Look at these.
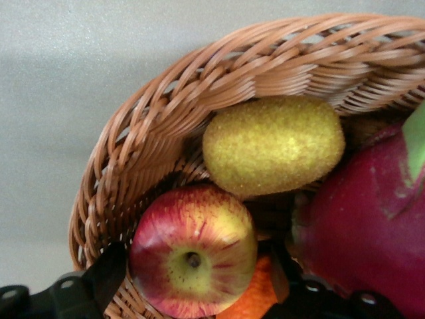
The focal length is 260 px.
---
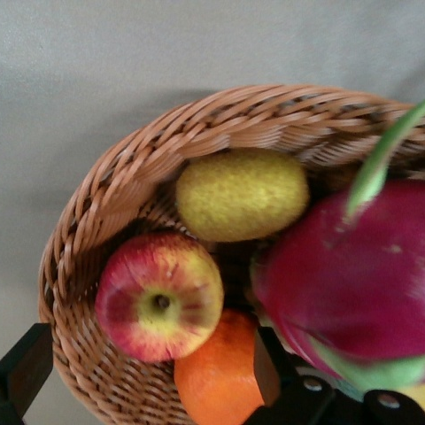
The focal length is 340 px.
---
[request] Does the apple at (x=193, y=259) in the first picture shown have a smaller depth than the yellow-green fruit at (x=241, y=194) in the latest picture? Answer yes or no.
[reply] Yes.
